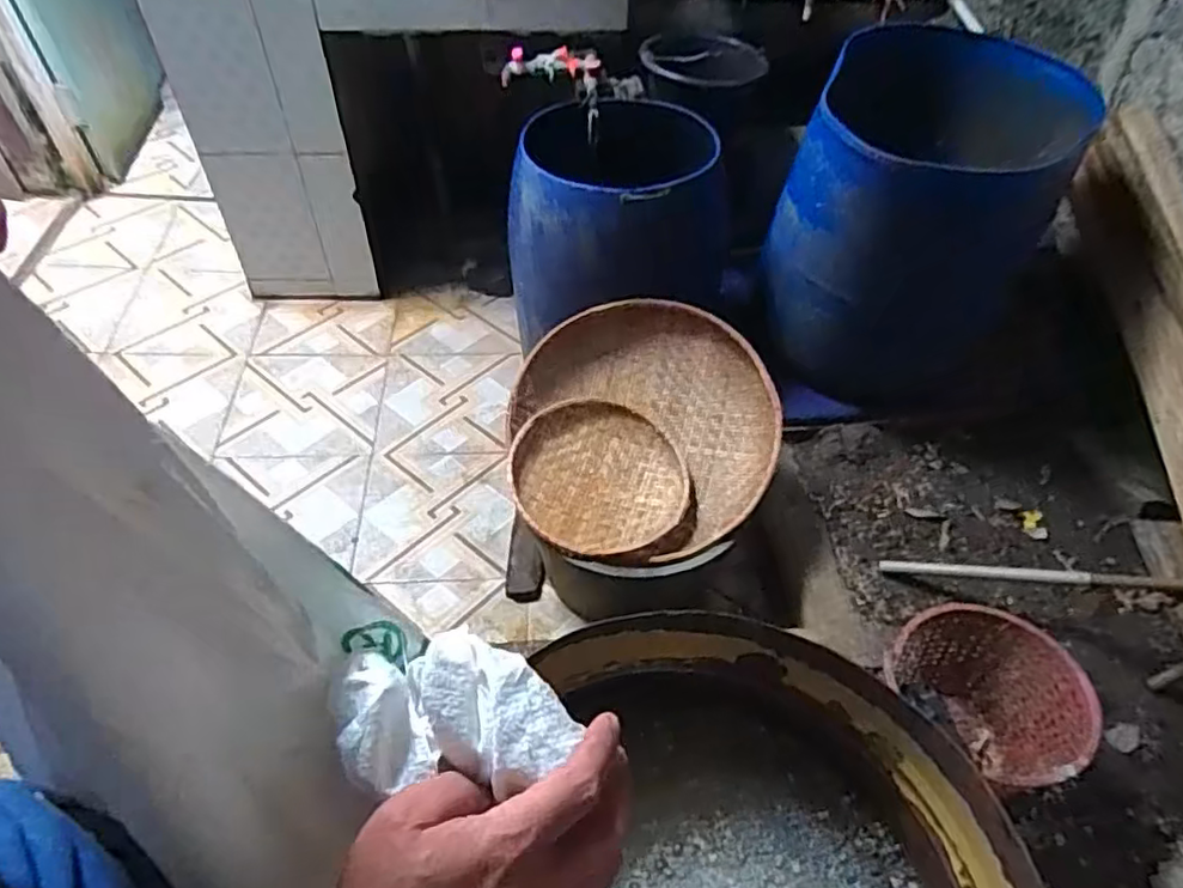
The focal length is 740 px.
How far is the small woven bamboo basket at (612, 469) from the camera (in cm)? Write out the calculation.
Endpoints: (510, 478), (692, 479)
Actual size ≈ 37.7 cm
Apparent size = √((692 - 510)² + (479 - 478)²) = 182 px
Distance from the camera = focal length · actual size / apparent size = 740 · 37.7 / 182 = 153.3 cm
